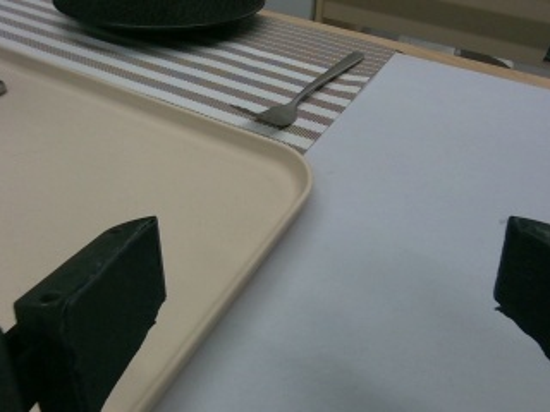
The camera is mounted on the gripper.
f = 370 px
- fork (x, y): (x=301, y=95)
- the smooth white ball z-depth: not in view
